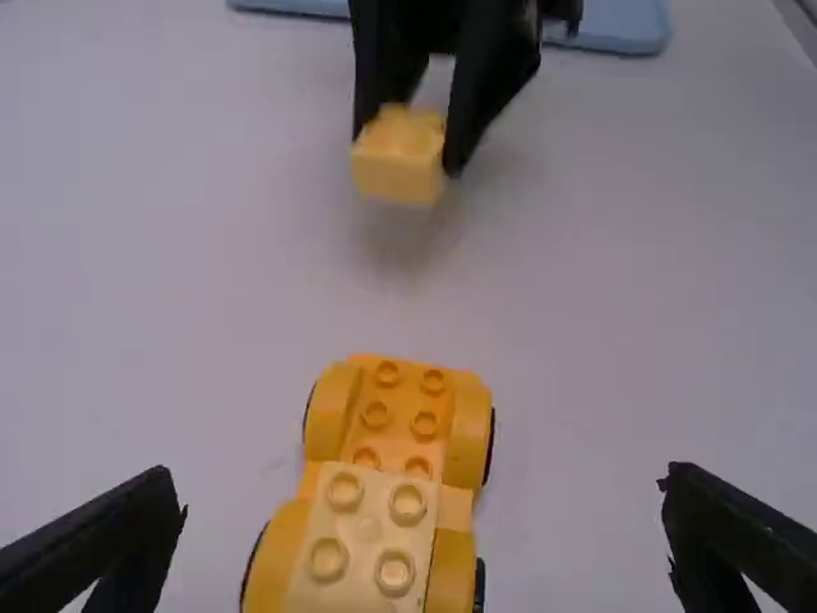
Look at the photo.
[request] Find the depth of the seated block at x=365, y=542. Measure in cm. Format: JSON
[reply] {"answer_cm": 12.2}
[request] Camera view: the seated block at x=365, y=542 left or right of the gripper? Format: JSON
[reply] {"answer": "left"}
[request] Determine the vertical component, in the gripper camera image, of the seated block at x=365, y=542's offset from the gripper's pointing line. Measure in cm. Format: JSON Positive means up.
[reply] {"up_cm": -3.2}
